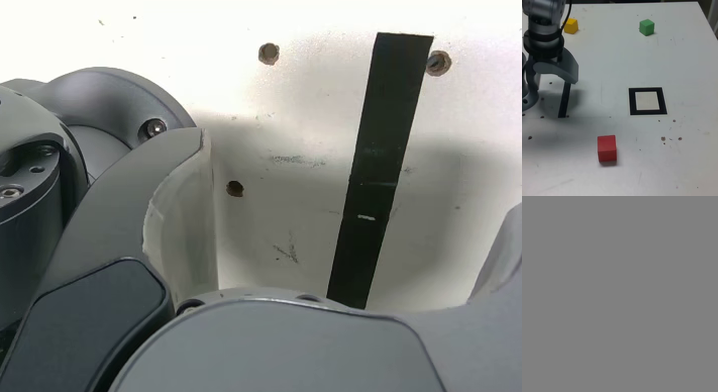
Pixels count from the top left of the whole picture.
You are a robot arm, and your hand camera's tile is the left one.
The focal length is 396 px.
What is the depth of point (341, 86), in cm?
16.2
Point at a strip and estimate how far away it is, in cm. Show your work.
Position in the image: (380, 168)
Endpoints: (353, 163), (399, 173)
Apparent size = sqrt((399 - 353)^2 + (173 - 163)^2) = 47 px
Real size ≈ 2.0 cm
Distance from the camera = focal length * real size / apparent size = 396 * 2.0 / 47 = 16.9 cm
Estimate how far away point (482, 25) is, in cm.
13.9
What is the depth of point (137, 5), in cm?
17.1
